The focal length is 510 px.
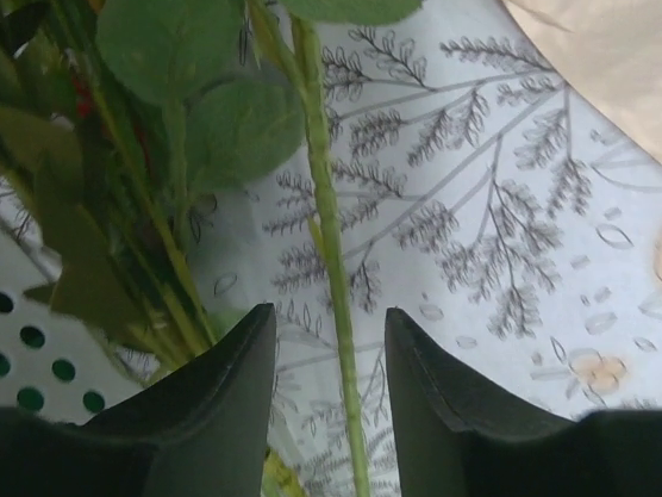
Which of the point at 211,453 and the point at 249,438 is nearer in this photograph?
the point at 211,453

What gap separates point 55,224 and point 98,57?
0.036 meters

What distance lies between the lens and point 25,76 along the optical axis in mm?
96

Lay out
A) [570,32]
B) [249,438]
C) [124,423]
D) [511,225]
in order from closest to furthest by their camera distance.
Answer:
1. [124,423]
2. [249,438]
3. [570,32]
4. [511,225]

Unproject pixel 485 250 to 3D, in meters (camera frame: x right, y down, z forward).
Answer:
(0.045, 0.001, 0.149)

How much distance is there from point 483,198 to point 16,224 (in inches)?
6.30

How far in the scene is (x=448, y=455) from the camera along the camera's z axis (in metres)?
0.065

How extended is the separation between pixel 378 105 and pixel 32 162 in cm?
8.4

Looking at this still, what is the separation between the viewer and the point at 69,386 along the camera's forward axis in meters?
0.170

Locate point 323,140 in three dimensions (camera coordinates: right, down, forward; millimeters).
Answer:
(-2, -31, 146)

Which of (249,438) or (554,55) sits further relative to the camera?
(554,55)

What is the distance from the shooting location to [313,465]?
0.198m

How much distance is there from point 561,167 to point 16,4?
12.8cm

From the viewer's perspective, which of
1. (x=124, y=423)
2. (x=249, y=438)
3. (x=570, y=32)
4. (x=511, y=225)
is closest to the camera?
(x=124, y=423)

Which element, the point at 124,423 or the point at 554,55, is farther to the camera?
the point at 554,55

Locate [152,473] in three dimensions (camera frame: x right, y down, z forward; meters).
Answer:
(-0.017, 0.021, 0.048)

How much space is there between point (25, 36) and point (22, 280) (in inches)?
4.23

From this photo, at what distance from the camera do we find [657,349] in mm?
149

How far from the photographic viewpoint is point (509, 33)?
12.6 centimetres

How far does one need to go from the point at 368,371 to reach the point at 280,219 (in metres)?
0.060

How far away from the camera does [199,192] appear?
5.53 inches

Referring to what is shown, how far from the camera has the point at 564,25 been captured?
0.121 metres

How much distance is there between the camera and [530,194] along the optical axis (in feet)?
0.459
